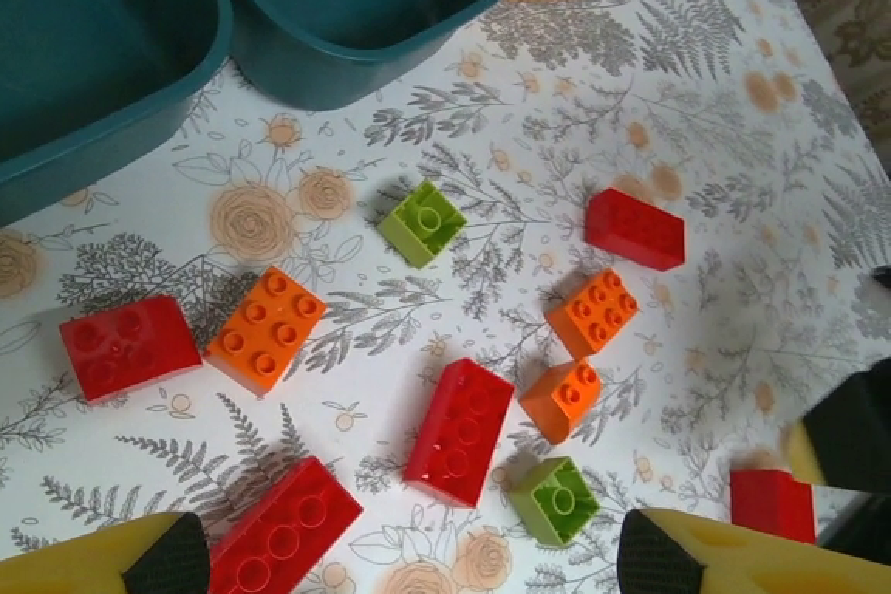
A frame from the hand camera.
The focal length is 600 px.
<question>Suppose a bug flipped the camera feed horizontally. Would the green lego at column 424, row 223 then show up to the left or right of the orange lego at column 257, row 344?</question>
<answer>left</answer>
<question>With the camera turned upside down around its lens axis, which side of the red lego at column 463, row 424 would the orange lego at column 257, row 344 be on, right or left?</question>
<answer>right</answer>
<question>Taking image rows numbered from the top, is the row of the green lego at column 424, row 223 minus the row of the red lego at column 463, row 424 positive or negative?</question>
<answer>negative</answer>
